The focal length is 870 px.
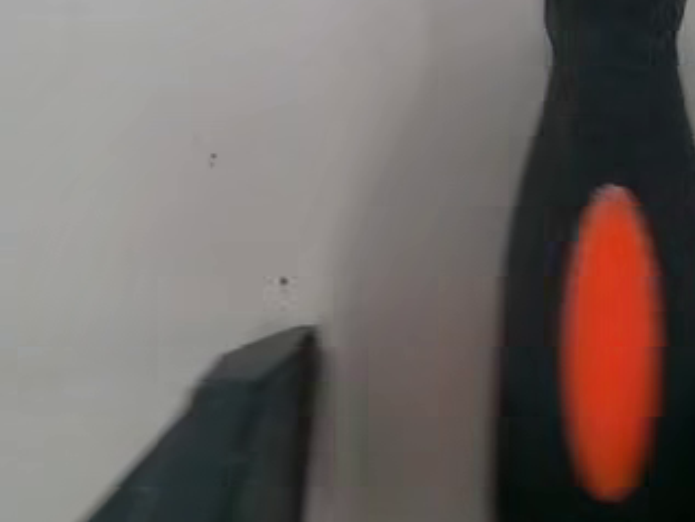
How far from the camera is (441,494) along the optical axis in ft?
0.30

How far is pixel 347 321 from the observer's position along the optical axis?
0.10m

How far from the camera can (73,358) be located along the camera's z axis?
0.356 ft

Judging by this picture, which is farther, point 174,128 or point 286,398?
point 174,128

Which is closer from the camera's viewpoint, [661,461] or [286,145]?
[661,461]

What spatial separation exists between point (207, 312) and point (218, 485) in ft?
0.13

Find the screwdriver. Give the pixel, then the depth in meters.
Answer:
[608,356], 0.086 meters

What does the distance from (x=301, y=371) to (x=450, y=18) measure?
0.162 ft

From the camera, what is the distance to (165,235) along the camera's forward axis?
0.11m

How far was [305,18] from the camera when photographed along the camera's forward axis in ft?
0.39

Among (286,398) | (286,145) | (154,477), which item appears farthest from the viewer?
(286,145)

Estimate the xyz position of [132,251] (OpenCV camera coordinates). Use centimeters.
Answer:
(-2.6, -0.1, 11.2)

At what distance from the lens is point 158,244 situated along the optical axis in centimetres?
11.2

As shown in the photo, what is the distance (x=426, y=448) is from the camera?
9.3cm

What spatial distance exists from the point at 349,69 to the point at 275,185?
0.02 metres

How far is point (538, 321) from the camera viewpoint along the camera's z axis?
92 mm

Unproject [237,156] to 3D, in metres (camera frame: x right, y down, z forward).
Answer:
(-0.014, -0.013, 0.113)
